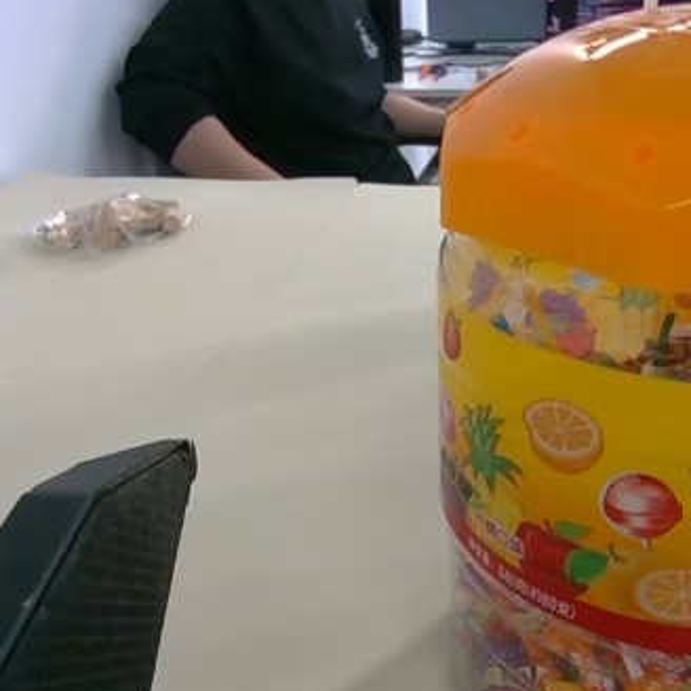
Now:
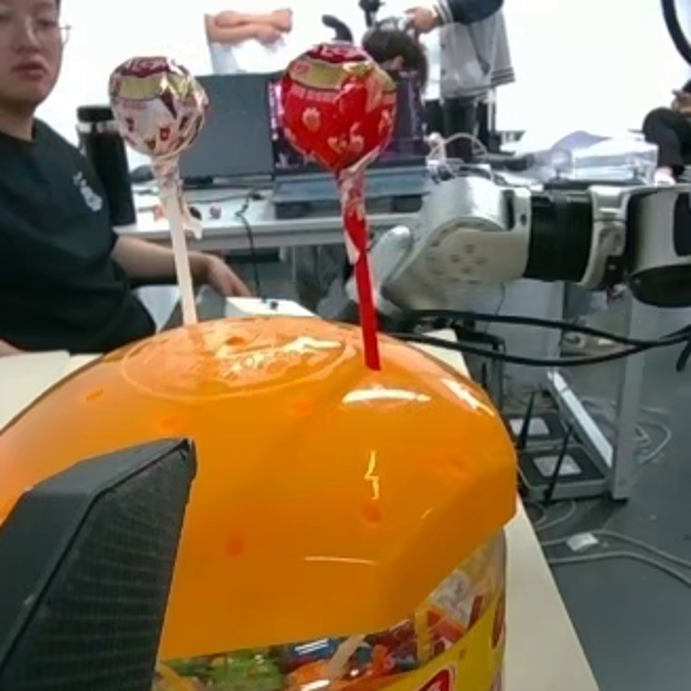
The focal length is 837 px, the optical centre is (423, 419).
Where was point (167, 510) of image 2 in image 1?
on the gripper
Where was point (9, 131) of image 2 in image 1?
out of view
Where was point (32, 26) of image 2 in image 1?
out of view
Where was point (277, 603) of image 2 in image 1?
out of view
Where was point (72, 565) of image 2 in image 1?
on the gripper
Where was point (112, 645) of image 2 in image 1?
on the gripper
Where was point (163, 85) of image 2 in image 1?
out of view
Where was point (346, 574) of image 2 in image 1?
out of view
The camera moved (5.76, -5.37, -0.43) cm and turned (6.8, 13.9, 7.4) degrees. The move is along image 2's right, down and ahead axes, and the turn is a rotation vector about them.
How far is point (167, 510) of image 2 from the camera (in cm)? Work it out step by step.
Match in image 1: it moves with the camera, so can't triangulate
Depth ~ 9.5 cm
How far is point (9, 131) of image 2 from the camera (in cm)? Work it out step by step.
Match in image 1: out of view, so can't triangulate
Depth ~ 123.8 cm
